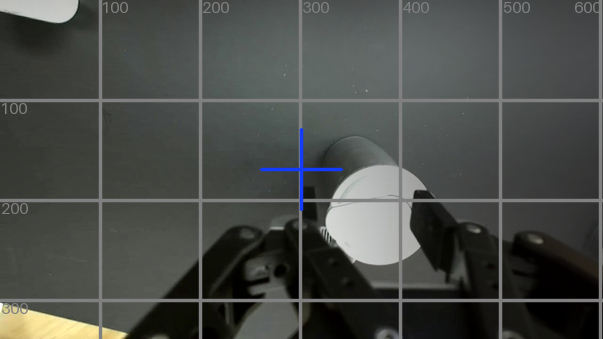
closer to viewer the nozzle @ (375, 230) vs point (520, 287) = point (520, 287)
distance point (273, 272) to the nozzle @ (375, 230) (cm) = 18.5
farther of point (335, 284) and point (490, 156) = point (490, 156)
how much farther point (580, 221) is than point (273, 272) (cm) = 40.7
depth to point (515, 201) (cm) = 52.2
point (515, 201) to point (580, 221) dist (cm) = 10.4
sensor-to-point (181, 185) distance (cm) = 53.9
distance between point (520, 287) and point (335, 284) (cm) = 7.2
